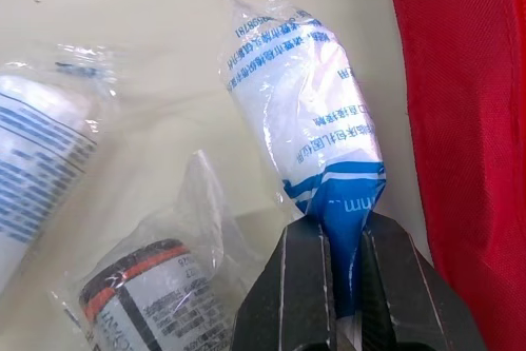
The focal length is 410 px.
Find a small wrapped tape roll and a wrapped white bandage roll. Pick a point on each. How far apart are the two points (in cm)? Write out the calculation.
Small wrapped tape roll: pixel (155, 319), depth ≈ 9.5 cm
Wrapped white bandage roll: pixel (307, 109), depth ≈ 8.7 cm
Gap in the image plane ≈ 5.8 cm
Depth gap = 9.5 − 8.7 = 0.8 cm
Distance = √(gap in the image plane² + depth gap²) = √(5.8² + 0.8²) = 5.9 cm
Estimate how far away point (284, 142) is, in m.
0.088
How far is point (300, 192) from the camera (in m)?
0.086
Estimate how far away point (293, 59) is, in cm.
8.9
